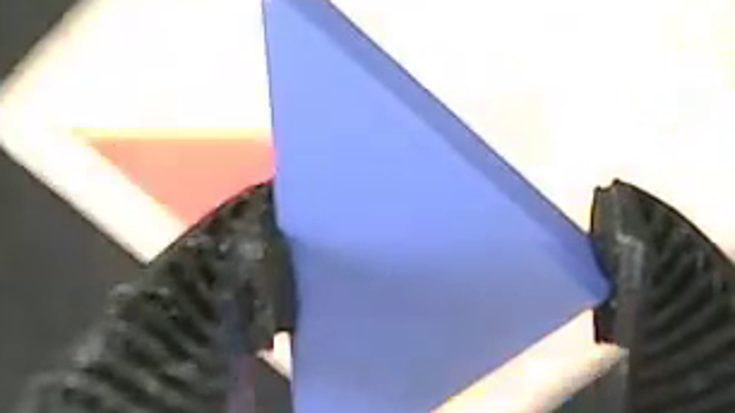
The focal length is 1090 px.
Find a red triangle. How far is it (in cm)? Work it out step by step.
Pixel: (188, 171)
Edge pixels: (176, 214), (178, 135)
Size in the image = √((178 - 176)² + (214 - 135)²) = 79 px
Physical size ≈ 1.6 cm
Distance from the camera = focal length · physical size / size in the image = 1090 · 1.6 / 79 = 22.1 cm
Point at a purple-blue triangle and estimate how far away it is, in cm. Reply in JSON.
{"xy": [385, 279], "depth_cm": 12.0}
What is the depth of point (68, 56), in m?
0.205
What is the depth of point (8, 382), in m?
0.232
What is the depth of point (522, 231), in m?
0.115
